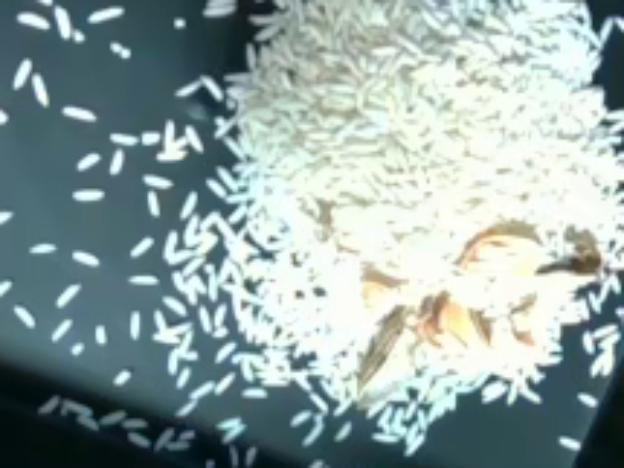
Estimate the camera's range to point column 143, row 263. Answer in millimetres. 227 mm
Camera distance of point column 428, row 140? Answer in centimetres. 22.6 cm
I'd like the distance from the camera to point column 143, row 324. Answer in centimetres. 22.9 cm
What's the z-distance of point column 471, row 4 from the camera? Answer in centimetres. 22.4 cm
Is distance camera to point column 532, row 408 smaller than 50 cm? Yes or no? yes
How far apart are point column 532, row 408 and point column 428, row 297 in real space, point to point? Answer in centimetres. 4.3 cm
